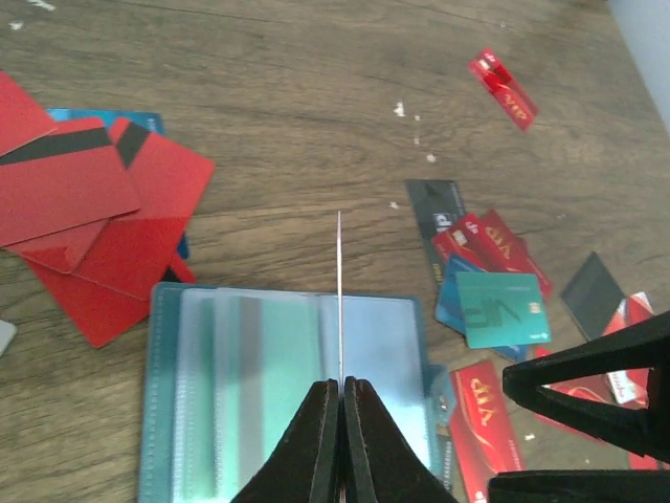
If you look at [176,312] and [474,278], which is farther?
[474,278]

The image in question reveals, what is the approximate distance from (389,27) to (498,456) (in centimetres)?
34.2

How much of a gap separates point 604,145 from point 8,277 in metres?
0.558

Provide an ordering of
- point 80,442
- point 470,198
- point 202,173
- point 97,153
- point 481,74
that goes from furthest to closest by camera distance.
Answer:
point 481,74
point 470,198
point 202,173
point 97,153
point 80,442

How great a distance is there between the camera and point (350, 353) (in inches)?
8.87

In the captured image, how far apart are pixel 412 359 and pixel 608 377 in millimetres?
211

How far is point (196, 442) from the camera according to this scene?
0.578 ft

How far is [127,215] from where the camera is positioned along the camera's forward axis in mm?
199

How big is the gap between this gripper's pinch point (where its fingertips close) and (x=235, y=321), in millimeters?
112

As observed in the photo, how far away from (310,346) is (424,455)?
3.59 inches

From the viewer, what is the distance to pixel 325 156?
10.72 inches

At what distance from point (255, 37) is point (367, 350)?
21.9 cm

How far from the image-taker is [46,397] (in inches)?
6.50

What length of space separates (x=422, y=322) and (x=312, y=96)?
0.556ft

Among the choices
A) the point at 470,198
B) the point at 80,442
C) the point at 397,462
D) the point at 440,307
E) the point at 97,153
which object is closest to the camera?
the point at 397,462

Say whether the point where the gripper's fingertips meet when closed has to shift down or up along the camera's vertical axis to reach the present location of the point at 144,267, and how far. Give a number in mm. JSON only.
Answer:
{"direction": "up", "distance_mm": 29}

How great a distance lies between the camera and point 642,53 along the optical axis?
639 mm

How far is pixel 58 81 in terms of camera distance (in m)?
0.206

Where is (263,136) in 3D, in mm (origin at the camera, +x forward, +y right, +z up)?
(254, -47, 73)

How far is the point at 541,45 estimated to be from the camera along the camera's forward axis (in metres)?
0.477

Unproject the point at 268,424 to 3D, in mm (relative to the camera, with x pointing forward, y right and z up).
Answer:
(186, -32, -77)

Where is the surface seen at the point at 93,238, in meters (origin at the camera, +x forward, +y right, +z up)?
(0.189, -0.114, 0.008)

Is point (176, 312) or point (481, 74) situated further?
point (481, 74)

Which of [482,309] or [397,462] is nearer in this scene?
[397,462]

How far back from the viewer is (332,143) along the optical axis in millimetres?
279

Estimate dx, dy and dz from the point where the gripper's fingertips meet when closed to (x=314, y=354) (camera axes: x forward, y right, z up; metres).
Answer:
(0.116, -0.013, -0.016)

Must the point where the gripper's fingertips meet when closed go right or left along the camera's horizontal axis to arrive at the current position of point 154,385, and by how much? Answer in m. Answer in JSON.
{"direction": "left", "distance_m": 0.082}
